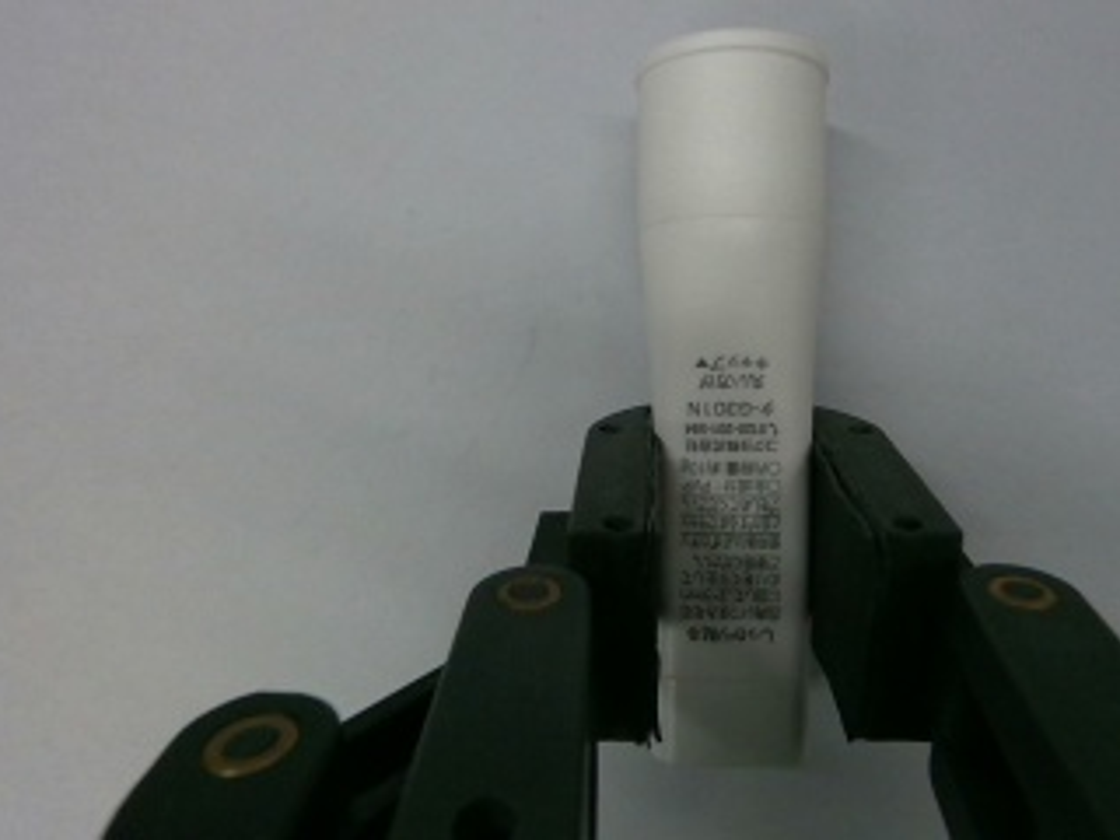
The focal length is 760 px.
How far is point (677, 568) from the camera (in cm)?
8.0
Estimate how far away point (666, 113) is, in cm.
7.6
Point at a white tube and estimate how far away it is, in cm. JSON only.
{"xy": [733, 264], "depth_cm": 7.5}
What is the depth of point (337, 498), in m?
0.123
